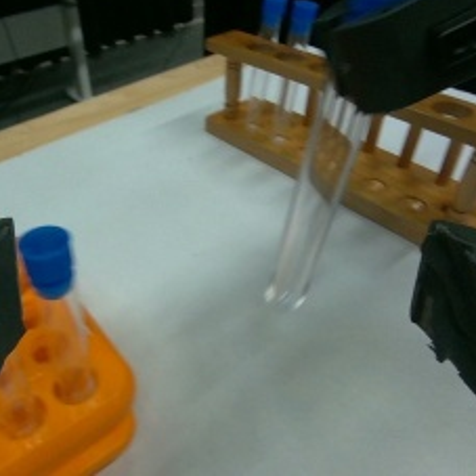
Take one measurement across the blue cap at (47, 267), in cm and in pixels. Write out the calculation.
Actual span ≈ 2.3 cm
Edge pixels: (41, 227), (52, 299)
Span in pixels = √((52 − 41)² + (299 − 227)²) = 73 px
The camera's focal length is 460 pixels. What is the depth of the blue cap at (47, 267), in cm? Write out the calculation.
Distance = focal length × actual span / span in pixels = 460 × 2.3 / 73 = 14.5 cm
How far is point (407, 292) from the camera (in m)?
0.270
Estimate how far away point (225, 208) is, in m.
0.340
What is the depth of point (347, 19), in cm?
11.6
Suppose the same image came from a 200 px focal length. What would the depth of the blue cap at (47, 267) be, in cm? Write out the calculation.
Distance = focal length × actual span / span in pixels = 200 × 2.3 / 73 = 6.3 cm
